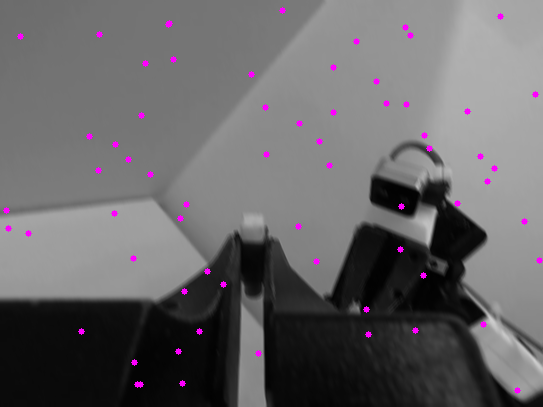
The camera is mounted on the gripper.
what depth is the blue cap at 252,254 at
Somewhere near 0.119 m.
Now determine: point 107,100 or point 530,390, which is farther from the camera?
Point 107,100 is deeper.
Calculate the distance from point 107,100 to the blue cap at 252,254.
About 0.549 m, straight-line.
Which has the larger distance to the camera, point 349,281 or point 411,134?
The more distant is point 411,134.
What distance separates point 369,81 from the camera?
It's roughly 0.793 m from the lens.
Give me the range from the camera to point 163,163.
Roughly 0.852 m.
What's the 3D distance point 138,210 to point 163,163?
Around 0.142 m.
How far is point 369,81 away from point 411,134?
roughly 0.160 m
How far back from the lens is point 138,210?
It's about 0.869 m away.
